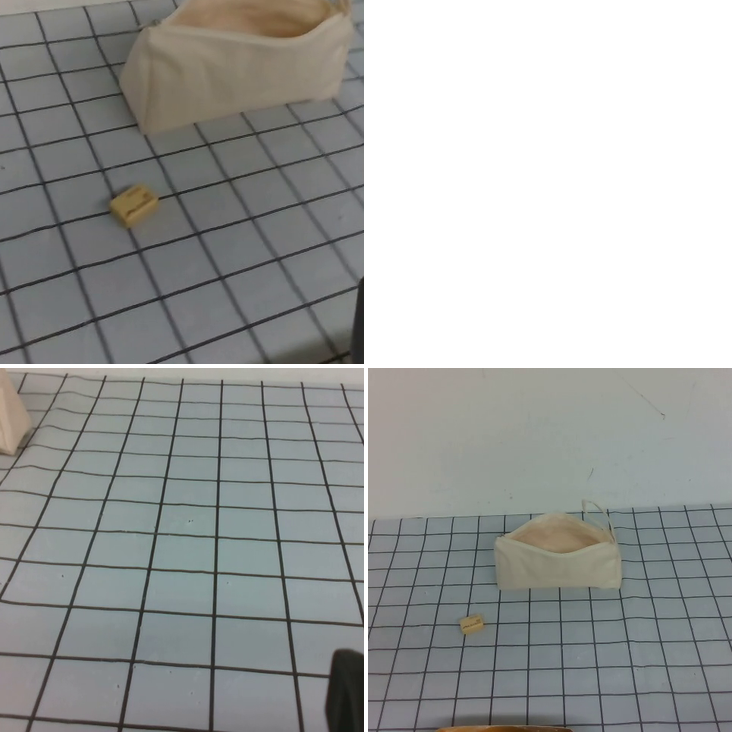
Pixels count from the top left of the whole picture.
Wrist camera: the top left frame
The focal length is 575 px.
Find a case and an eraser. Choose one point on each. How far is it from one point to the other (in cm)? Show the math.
Case: at (242, 55), depth ≈ 46.4 cm
Eraser: at (134, 206), depth ≈ 45.0 cm
Gap in the image plane ≈ 14.9 cm
Depth gap = 46.4 − 45.0 = 1.4 cm
Straight-line distance = √(gap in the image plane² + depth gap²) = √(14.9² + 1.4²) = 15.0 cm
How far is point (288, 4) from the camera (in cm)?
50.2
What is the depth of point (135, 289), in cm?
41.5
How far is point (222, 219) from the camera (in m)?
0.47
